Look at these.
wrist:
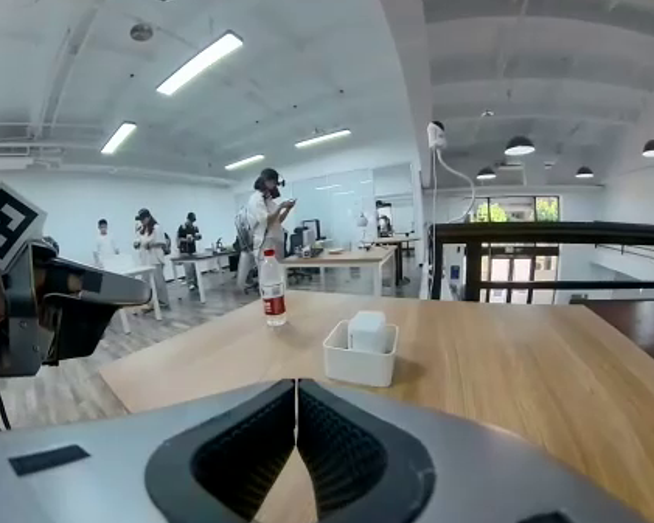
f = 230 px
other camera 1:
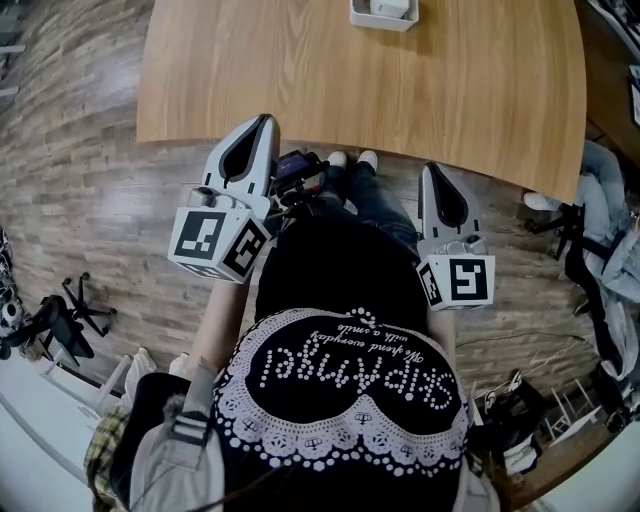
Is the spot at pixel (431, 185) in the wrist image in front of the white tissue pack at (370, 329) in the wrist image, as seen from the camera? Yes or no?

No.

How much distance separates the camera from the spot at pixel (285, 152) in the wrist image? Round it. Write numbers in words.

Five hundred seventy-one centimetres.

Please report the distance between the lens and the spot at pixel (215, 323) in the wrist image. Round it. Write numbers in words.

Sixty-eight centimetres.

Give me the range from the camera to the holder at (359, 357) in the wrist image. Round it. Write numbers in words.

Thirty-eight centimetres.

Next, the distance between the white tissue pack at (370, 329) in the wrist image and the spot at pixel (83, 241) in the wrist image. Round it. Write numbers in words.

Five hundred sixty-seven centimetres.

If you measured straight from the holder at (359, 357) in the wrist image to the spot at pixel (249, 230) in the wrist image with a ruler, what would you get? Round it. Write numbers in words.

Two hundred thirteen centimetres.

